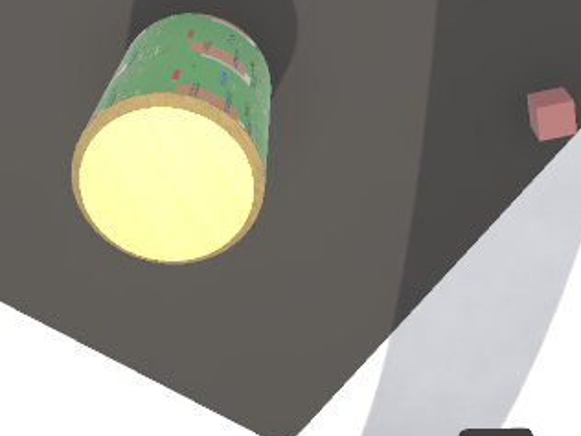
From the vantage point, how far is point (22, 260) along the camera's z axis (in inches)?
18.30

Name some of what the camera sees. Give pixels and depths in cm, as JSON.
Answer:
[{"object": "can", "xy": [177, 142], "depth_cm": 30.7}]

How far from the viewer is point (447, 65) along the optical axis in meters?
0.41

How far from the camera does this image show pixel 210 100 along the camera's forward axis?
0.31 m

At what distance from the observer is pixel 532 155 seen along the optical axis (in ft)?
1.42

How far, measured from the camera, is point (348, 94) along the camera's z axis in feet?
1.36

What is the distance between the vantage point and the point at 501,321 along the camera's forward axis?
0.48 metres

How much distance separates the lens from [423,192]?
44.3 cm
